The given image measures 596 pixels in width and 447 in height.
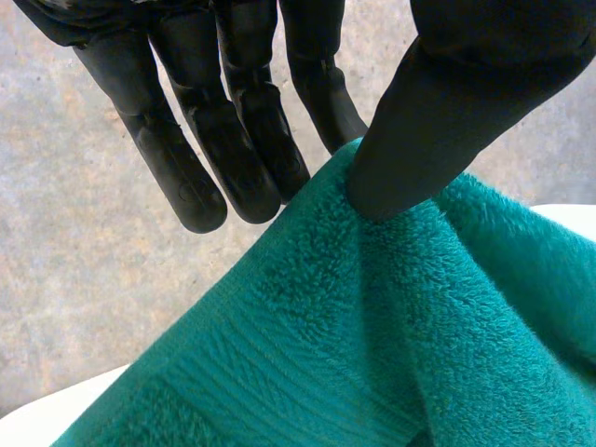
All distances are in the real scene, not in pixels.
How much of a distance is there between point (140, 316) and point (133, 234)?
144 millimetres

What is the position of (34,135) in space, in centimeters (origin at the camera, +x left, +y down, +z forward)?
(40.7, -14.0, 55.8)

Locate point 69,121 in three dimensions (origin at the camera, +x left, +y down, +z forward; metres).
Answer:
(0.362, -0.166, 0.571)

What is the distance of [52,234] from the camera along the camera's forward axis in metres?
0.58

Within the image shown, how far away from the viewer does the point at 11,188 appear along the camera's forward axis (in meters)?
0.55

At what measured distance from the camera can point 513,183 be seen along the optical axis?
90.7 centimetres

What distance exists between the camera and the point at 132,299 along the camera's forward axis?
2.055 feet

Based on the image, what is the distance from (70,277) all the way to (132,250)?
10.3 centimetres

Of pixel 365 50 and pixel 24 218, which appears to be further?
pixel 365 50

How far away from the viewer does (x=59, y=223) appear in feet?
1.90

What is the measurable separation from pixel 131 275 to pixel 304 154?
0.38 m

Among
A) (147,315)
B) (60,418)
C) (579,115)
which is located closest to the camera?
(60,418)

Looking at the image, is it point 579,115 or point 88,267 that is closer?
point 88,267

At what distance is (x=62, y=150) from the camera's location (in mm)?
572

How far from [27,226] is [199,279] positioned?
28.0 centimetres

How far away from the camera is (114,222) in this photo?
0.61 meters

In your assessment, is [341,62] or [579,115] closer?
[341,62]

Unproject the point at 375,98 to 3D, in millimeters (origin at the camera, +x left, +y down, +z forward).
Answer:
(-159, -266, 756)

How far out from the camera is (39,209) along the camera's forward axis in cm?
56.8

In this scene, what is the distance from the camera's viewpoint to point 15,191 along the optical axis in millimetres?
555

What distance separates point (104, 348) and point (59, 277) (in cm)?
14.1

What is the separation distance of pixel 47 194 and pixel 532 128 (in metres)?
1.06

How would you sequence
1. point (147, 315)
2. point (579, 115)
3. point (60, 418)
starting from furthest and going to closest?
point (579, 115) > point (147, 315) > point (60, 418)
